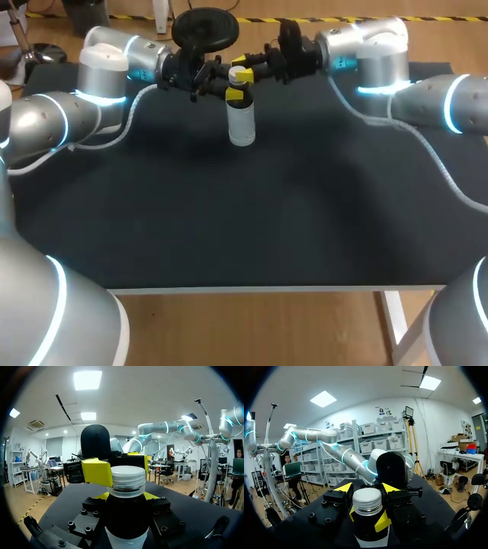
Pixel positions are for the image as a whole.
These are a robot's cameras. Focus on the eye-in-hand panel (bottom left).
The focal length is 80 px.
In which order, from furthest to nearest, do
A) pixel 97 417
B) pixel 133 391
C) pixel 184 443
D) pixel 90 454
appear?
pixel 184 443, pixel 97 417, pixel 133 391, pixel 90 454

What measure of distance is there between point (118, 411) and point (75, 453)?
2.681 metres

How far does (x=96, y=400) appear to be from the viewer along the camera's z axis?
1.431 metres

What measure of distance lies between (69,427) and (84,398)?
1591mm

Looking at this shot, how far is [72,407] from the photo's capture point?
4.761ft

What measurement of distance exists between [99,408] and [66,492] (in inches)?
85.93

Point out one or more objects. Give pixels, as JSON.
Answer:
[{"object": "dark bottle", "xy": [127, 519]}]

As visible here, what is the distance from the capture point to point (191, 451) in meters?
2.882

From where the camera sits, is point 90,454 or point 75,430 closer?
point 90,454

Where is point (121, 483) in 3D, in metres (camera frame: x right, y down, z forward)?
(-0.003, 0.022, 0.076)

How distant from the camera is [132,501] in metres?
0.080

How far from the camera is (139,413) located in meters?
2.225

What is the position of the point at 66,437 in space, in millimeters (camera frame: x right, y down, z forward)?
(-2808, -1094, 3066)

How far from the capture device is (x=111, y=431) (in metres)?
3.355

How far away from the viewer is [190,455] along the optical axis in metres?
3.710

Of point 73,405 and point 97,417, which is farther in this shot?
point 97,417

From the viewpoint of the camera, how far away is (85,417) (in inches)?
79.73

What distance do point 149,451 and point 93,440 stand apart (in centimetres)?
449.0
